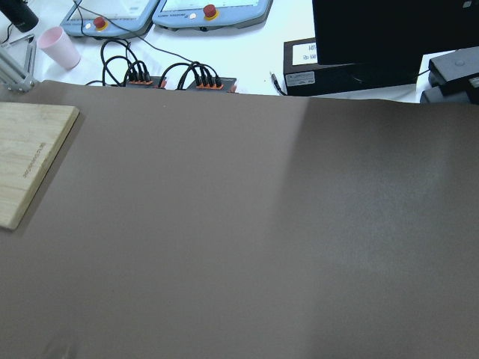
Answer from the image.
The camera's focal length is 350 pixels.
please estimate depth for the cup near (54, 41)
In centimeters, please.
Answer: around 89.0 cm
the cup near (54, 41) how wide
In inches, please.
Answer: around 2.7 in
